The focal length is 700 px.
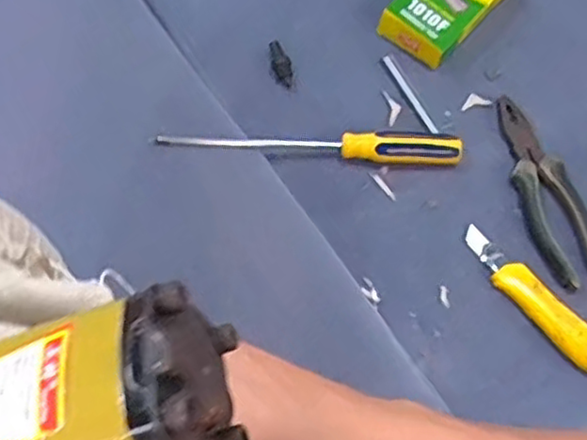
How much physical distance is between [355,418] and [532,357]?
0.426m

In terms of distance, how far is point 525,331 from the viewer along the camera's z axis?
62.8cm

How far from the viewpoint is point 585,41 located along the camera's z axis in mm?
758

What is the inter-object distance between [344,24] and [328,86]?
9.5 centimetres

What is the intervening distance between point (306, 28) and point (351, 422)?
58.5 cm

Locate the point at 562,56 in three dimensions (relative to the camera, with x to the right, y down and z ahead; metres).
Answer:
(0.284, -0.173, 0.740)

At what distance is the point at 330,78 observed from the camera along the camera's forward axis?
0.716m

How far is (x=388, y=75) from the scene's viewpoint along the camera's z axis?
72.0 cm

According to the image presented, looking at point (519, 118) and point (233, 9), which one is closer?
point (519, 118)

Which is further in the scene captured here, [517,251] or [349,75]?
[349,75]

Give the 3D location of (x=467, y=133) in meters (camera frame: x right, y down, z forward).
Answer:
(0.171, -0.085, 0.687)

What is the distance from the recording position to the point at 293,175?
2.173ft

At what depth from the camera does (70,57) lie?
0.707 m

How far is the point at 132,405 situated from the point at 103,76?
1.916 feet

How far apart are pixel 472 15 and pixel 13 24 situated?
47.4 cm

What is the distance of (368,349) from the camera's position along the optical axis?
0.626m

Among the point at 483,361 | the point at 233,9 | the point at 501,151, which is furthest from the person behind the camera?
the point at 233,9

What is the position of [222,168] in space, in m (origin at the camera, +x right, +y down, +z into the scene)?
(-0.067, -0.048, 0.661)

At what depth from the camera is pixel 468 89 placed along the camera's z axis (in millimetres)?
725

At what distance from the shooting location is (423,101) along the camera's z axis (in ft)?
2.329

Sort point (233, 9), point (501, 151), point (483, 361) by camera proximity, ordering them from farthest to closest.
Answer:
point (233, 9) > point (501, 151) > point (483, 361)

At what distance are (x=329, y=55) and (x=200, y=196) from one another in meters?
0.210

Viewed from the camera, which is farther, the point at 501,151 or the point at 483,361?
the point at 501,151
